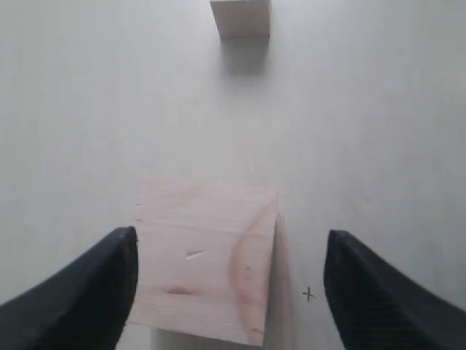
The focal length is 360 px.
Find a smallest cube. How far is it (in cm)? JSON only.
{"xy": [238, 17], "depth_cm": 31.5}
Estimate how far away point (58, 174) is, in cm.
32.1
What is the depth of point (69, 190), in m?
0.315
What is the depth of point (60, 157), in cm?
32.6
